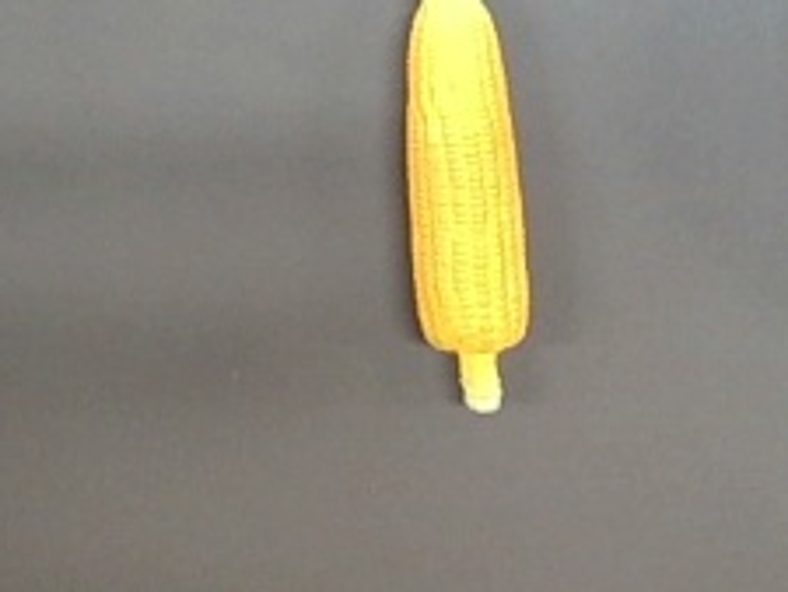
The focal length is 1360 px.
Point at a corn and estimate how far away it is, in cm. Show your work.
Pixel: (467, 208)
Edge pixels: (406, 182), (515, 175)
Size in the image = √((515 − 406)² + (182 − 175)²) = 109 px
Actual size ≈ 4.7 cm
Depth = focal length × actual size / size in the image = 1360 × 4.7 / 109 = 58.6 cm
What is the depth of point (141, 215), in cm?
63.3
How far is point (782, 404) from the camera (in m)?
0.634
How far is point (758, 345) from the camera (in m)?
0.631
